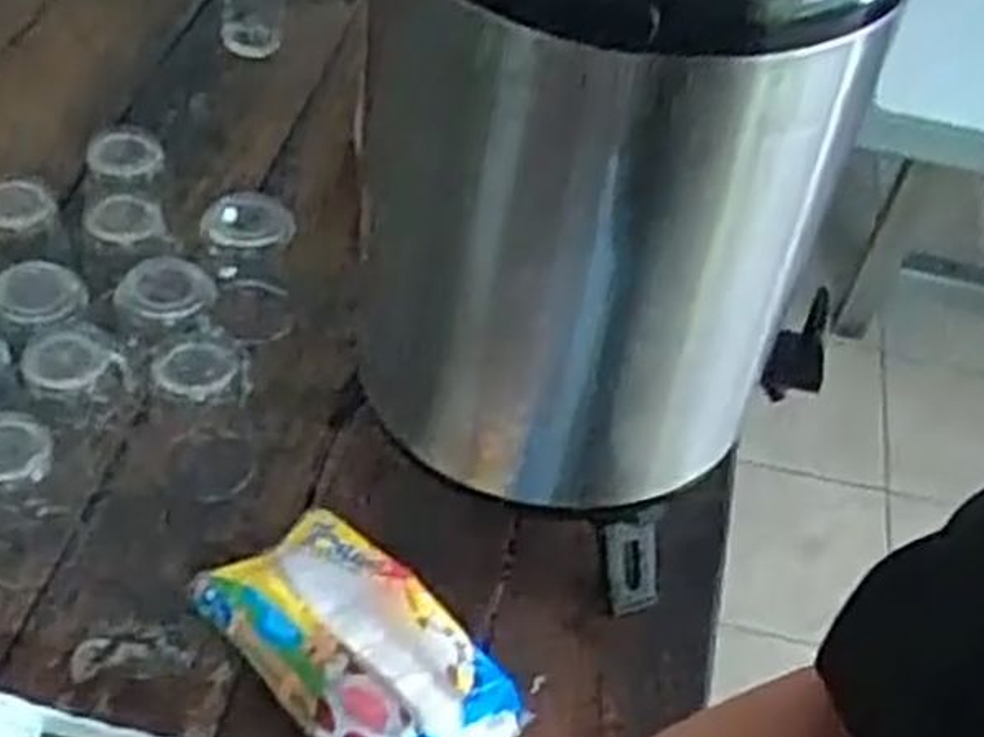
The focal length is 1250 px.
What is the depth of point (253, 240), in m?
0.880
